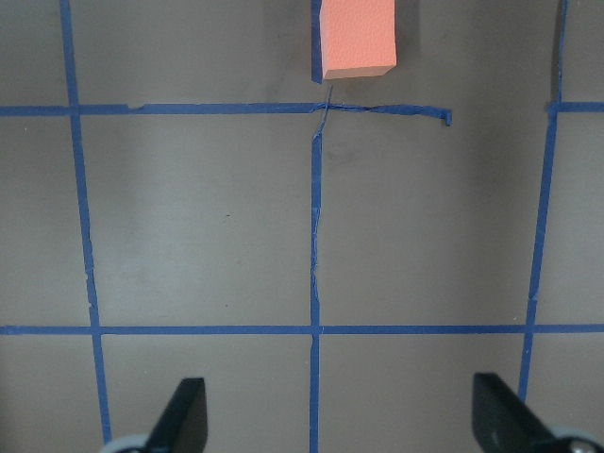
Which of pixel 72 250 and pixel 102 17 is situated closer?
pixel 102 17

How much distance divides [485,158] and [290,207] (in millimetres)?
207

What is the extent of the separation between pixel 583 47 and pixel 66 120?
51.9 cm

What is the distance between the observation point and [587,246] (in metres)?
0.469

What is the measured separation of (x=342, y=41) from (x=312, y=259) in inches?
8.58

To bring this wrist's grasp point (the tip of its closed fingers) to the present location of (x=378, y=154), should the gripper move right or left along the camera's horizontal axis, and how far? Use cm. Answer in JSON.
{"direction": "right", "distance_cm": 6.5}

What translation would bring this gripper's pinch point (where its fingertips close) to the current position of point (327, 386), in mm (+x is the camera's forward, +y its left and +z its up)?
(344, -15, -126)

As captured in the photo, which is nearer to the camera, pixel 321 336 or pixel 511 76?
pixel 511 76

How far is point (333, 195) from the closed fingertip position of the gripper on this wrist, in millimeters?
313

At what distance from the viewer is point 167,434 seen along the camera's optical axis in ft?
0.365

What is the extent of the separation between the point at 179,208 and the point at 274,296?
0.139 m

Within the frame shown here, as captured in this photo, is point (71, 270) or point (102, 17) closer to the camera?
point (102, 17)

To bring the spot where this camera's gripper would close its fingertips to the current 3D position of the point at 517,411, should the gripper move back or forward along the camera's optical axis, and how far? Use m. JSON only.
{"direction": "back", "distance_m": 0.042}

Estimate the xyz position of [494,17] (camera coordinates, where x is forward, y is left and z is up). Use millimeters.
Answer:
(423, -184, 202)

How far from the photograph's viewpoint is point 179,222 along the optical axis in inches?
18.34

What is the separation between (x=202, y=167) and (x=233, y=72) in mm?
100

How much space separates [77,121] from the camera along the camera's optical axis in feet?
1.453

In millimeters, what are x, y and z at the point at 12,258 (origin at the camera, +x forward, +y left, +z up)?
(474, 316, -34)

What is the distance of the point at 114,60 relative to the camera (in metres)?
0.431

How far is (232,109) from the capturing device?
44.1 cm

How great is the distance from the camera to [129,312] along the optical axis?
48.8 cm

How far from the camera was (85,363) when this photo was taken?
50.1 cm

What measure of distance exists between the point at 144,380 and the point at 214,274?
0.509 ft

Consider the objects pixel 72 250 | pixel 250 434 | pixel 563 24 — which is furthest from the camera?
pixel 250 434

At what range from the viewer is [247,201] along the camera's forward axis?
461 millimetres

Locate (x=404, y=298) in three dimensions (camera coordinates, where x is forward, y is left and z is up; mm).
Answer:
(482, -110, -79)

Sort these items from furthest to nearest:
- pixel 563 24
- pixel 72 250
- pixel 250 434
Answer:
1. pixel 250 434
2. pixel 72 250
3. pixel 563 24
